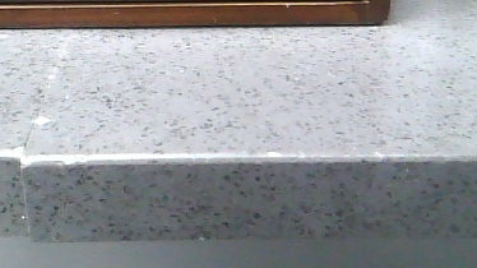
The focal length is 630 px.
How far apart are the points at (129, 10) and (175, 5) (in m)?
0.03
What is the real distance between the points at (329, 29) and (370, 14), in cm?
2.4
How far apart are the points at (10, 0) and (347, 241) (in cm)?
21.1
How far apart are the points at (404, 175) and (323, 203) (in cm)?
3.3
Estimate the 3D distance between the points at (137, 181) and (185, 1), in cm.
12.9
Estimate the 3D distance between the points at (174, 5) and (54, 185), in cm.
13.6
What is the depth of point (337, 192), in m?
0.24
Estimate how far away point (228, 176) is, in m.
0.24
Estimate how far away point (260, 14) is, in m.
0.34
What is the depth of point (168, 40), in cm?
34.9
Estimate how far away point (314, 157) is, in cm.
23.9
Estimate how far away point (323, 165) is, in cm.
23.8
